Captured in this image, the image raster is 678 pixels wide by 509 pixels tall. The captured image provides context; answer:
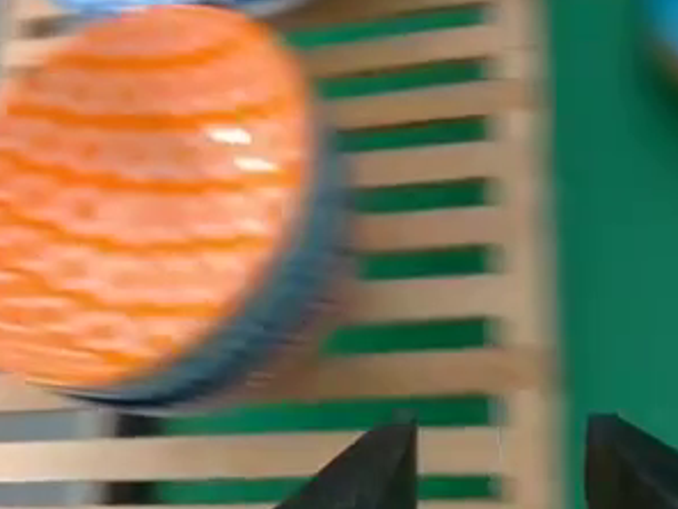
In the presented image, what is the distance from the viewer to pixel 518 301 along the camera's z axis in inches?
9.72

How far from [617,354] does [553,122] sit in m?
0.15

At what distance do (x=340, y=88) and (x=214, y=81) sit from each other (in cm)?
11.1

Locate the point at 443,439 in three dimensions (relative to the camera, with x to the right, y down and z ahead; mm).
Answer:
(34, 60, 236)

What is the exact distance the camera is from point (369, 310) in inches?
10.29

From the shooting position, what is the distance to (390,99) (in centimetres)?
29.5

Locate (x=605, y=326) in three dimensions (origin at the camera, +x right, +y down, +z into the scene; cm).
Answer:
(14.8, 4.0, 39.6)

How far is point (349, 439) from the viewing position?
24.7cm

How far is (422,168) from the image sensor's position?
0.28 m

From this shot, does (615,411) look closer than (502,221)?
No

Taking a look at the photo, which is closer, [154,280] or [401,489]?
[401,489]

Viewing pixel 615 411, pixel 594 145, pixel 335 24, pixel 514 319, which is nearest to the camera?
pixel 514 319

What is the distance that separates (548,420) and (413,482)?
15.1 cm

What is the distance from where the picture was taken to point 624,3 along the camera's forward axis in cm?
47.4

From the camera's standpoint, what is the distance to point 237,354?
0.20 m

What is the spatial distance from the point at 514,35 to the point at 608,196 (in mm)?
171

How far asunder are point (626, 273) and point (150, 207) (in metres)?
0.29

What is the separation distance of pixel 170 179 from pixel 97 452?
0.383 ft

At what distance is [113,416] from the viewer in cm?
27.9

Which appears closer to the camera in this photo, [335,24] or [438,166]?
[438,166]

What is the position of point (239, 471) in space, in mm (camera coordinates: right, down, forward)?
(-33, 74, 253)

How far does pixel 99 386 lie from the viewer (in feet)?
0.62

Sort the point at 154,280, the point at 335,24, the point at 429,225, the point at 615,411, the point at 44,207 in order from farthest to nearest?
1. the point at 615,411
2. the point at 335,24
3. the point at 429,225
4. the point at 44,207
5. the point at 154,280
